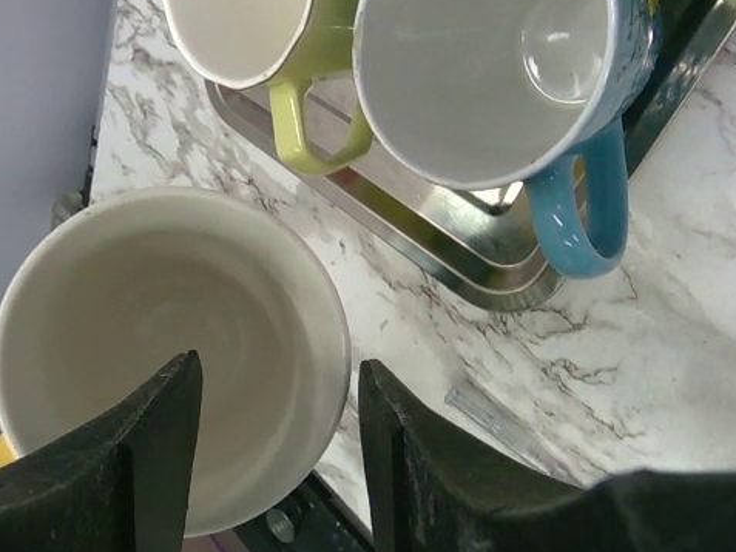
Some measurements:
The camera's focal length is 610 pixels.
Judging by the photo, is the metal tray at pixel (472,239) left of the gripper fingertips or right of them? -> right
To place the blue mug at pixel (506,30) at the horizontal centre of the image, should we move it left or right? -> left
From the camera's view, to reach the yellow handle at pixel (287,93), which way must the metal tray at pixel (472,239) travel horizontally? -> left
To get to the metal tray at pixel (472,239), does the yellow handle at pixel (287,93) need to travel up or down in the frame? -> down
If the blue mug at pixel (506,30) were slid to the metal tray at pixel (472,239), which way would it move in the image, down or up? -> down
